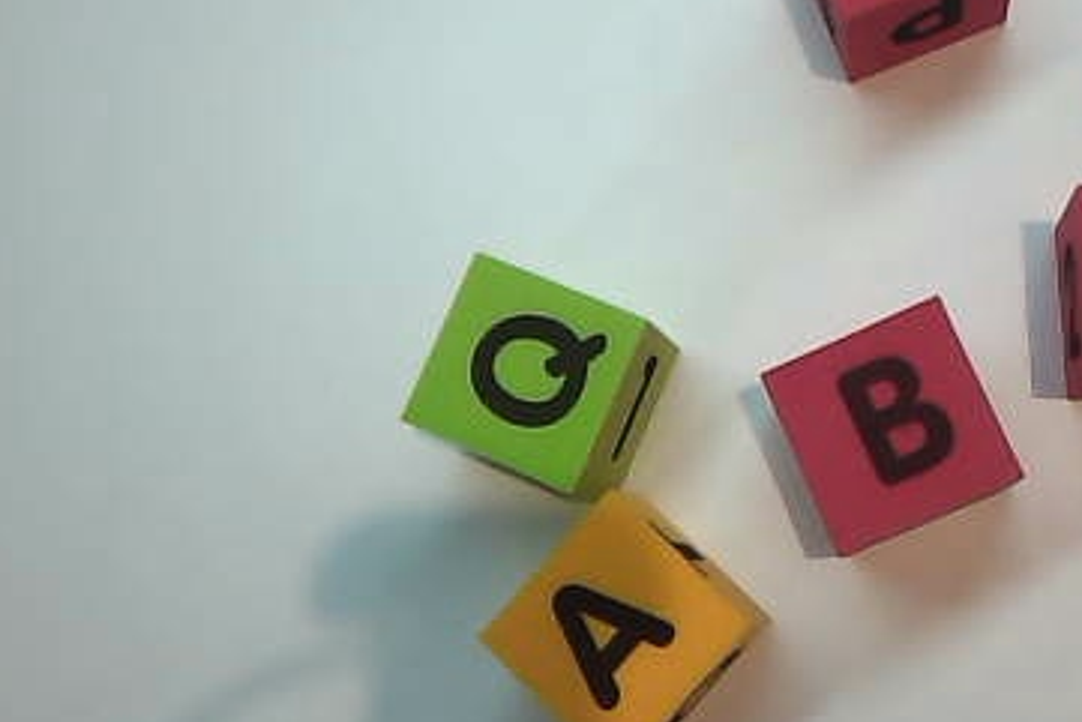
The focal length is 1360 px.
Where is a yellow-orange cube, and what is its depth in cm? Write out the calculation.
Location: (627, 627)
Edge pixels: (548, 560), (696, 696)
Size in the image = √((696 - 548)² + (696 - 560)²) = 201 px
Real size ≈ 5.0 cm
Depth = focal length · real size / size in the image = 1360 · 5.0 / 201 = 33.8 cm
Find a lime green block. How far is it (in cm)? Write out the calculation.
Location: (541, 378)
Edge pixels: (504, 465), (579, 295)
Size in the image = √((579 - 504)² + (465 - 295)²) = 186 px
Real size ≈ 4.8 cm
Depth = focal length · real size / size in the image = 1360 · 4.8 / 186 = 35.1 cm
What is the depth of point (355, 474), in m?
0.408
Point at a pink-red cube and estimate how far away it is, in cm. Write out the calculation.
Location: (900, 441)
Edge pixels: (800, 468), (981, 387)
Size in the image = √((981 - 800)² + (468 - 387)²) = 198 px
Real size ≈ 4.9 cm
Depth = focal length · real size / size in the image = 1360 · 4.9 / 198 = 33.7 cm
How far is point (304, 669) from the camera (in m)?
0.399
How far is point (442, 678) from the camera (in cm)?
39.3
